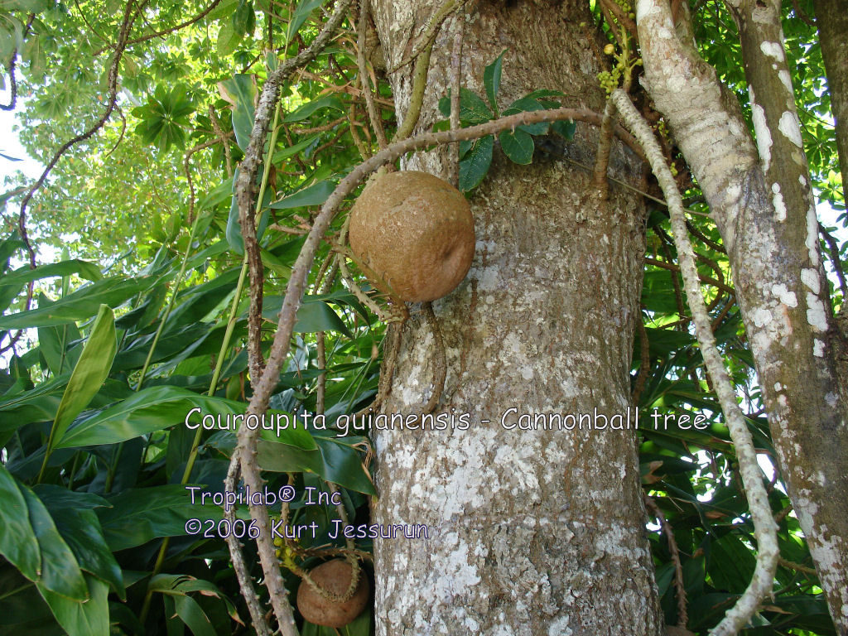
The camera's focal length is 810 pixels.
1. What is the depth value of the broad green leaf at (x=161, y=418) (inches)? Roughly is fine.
Looks like 49 in.
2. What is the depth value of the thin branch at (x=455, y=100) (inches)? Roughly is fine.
Looks like 53 in.
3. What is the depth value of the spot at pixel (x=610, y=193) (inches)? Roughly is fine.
Looks like 56 in.
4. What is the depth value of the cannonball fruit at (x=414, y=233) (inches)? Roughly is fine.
Looks like 45 in.
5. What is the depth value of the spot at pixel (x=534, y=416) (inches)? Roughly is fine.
Looks like 48 in.
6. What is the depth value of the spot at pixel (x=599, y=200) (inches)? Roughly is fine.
Looks like 55 in.
